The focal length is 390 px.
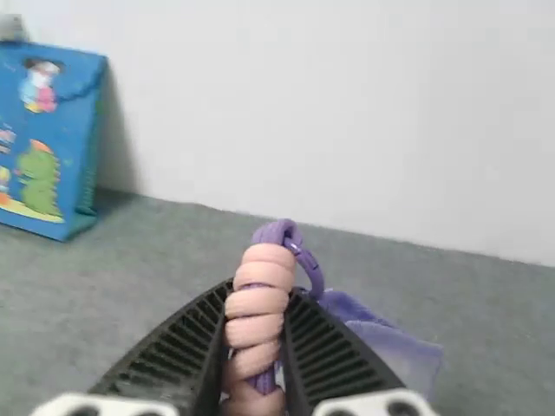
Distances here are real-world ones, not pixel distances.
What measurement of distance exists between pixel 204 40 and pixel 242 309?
0.441 m

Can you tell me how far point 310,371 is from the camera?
88 millimetres

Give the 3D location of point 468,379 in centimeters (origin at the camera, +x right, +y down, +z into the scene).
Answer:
(17.4, 15.7, 35.2)

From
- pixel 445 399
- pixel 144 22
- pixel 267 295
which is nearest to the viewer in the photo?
pixel 267 295

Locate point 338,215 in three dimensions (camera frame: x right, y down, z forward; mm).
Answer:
(93, 17, 556)

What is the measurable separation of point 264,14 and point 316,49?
0.069m

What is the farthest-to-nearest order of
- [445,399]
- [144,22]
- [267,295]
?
1. [144,22]
2. [445,399]
3. [267,295]

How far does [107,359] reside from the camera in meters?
0.390

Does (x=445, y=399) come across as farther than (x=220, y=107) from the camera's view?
No

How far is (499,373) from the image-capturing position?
0.354 metres

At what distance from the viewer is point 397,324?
1.330 feet

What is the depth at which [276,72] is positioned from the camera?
47.3 cm

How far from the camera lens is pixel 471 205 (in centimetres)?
49.3

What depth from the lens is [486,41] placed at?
394mm

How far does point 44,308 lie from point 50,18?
1.206ft

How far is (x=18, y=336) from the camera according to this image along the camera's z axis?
1.370 ft

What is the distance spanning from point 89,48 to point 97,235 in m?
0.252

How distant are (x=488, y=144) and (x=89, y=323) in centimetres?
48.4

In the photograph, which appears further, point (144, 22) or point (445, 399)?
point (144, 22)

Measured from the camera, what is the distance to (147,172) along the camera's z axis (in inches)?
24.35

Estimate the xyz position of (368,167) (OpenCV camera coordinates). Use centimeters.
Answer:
(12.3, -4.6, 50.8)

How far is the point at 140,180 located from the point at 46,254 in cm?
17.4

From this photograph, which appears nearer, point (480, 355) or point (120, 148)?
point (480, 355)
